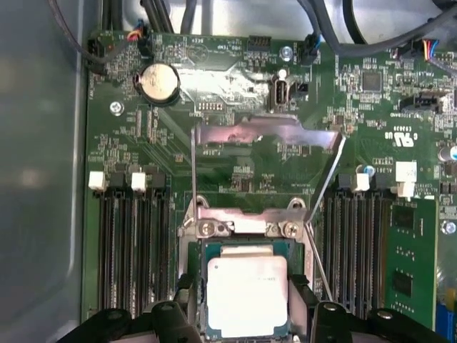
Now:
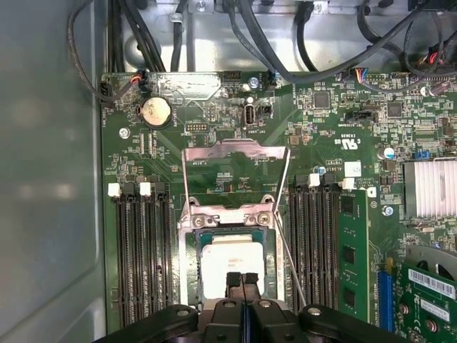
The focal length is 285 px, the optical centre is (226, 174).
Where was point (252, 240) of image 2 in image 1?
[273, 253]
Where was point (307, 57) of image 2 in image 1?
[355, 27]
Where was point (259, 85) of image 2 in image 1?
[293, 57]
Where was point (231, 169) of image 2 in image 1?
[252, 163]
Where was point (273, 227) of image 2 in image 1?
[302, 241]
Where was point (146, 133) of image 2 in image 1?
[144, 110]
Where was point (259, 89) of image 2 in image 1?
[293, 63]
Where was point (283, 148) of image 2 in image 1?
[333, 134]
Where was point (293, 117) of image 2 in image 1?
[333, 101]
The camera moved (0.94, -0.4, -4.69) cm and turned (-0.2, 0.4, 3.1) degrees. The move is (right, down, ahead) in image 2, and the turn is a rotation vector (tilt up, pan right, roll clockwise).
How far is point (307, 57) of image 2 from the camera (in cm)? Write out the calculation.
In image 1: (355, 27)
Lens distortion: small
With the camera's turn undone = (355, 27) rotated by (0.2, -0.4, -3.1) degrees = (345, 19)
Parallax in x = 345 - 307 = 38 px
Pixels from centre = 345 - 226 = 119 px
Depth = (focal length * move right - pixels from centre * move ahead) / parallax = (285 * 0.94 - 119 * (-4.69)) / 38 = (267.9 - (-558.11)) / 38 = 826.01 / 38 = 21.7 cm
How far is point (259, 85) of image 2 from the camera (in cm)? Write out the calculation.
In image 1: (293, 57)
Lens distortion: small
With the camera's turn undone = (293, 57) rotated by (0.2, -0.4, -3.1) degrees = (285, 53)
Parallax in y = 53 - 85 = -32 px
Pixels from centre = 53 - 174 = -121 px
Depth = (focal length * move down - pixels from centre * move ahead) / parallax = (285 * (-0.4) - (-121) * (-4.69)) / (-32) = (-114 - 567.49) / (-32) = -681.49 / (-32) = 21.3 cm
